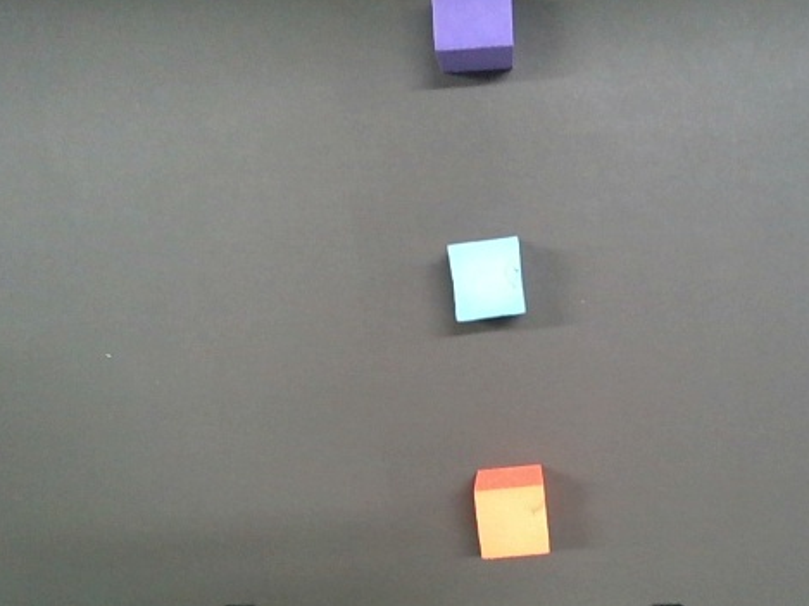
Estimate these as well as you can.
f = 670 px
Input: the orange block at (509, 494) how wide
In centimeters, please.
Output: About 6.0 cm
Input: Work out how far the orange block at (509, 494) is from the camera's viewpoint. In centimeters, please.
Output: About 56.9 cm
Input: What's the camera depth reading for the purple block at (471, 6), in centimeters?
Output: About 50.2 cm
